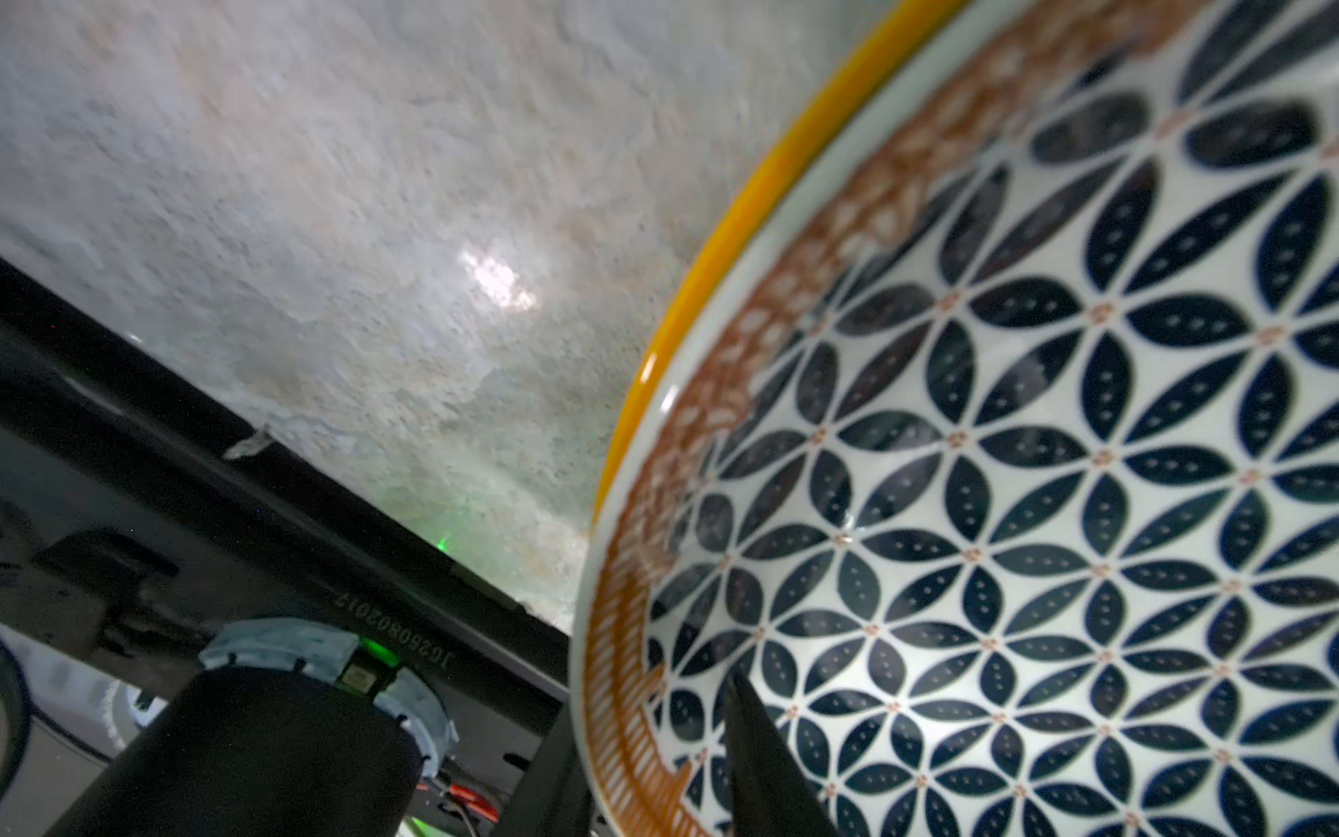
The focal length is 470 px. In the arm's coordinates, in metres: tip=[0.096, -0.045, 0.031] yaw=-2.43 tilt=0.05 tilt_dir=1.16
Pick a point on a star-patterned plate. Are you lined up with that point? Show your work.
Star-patterned plate: pixel (992, 518)
Where the gripper would land: (655, 701)
Offset right in the picture ≈ 0.066 m
Offset up in the picture ≈ 0.032 m
Picture right, in the arm's axes = (cos(yaw), sin(yaw)) = (cos(-2.43), sin(-2.43)) = (-0.757, -0.653)
Picture up, in the arm's axes = (-sin(yaw), cos(yaw)) = (0.653, -0.757)
Move = offset right × picture right + offset up × picture up = 0.066 × (-0.757, -0.653) + 0.032 × (0.653, -0.757) = (-0.029, -0.067) m
New position = tip + move = (0.096, -0.045) + (-0.029, -0.067) = (0.067, -0.112) m
Length of the move = √((-0.029)² + (-0.067)²) = 0.073 m
Lined up (within 0.02 m)? 0.073 ≥ 0.02, so no
